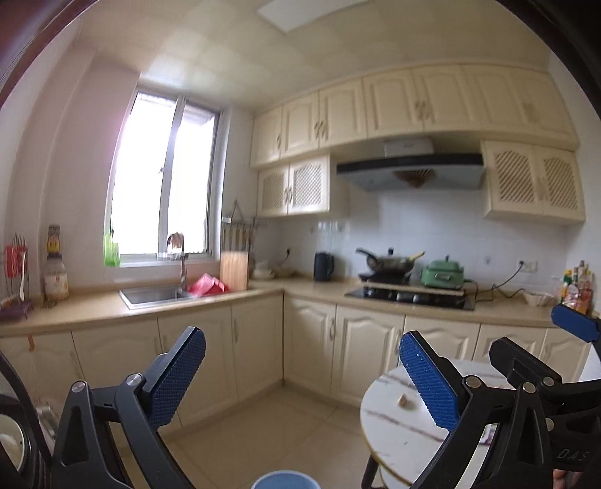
| point x=251, y=222 distance from viewpoint | 2.09 m |
| distance from camera to point x=441, y=155 | 1.06 m |
| more distant of point x=153, y=239 / point x=245, y=240 | Point x=245, y=240 |
| measured depth of point x=412, y=112 | 1.17 m |
| distance camera to point x=155, y=168 | 1.45 m |
| camera range to point x=361, y=71 | 1.38 m |
